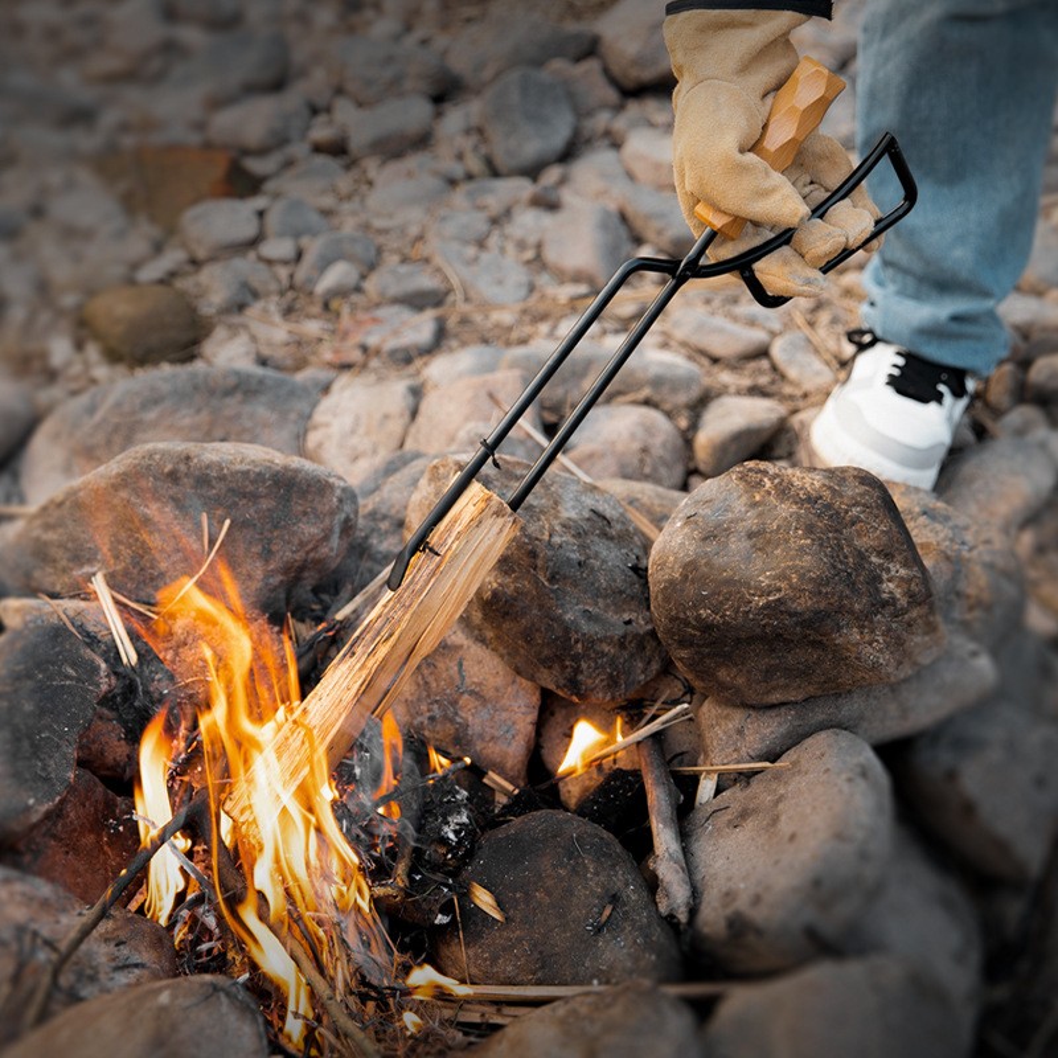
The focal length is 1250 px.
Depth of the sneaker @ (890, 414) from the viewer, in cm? 133.7
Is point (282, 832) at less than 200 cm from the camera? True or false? true
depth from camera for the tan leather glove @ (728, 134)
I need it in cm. 97.6
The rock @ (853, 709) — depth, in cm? 105.3
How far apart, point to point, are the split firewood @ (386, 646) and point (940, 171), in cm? 77.3
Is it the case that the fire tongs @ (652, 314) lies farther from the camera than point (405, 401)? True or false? false
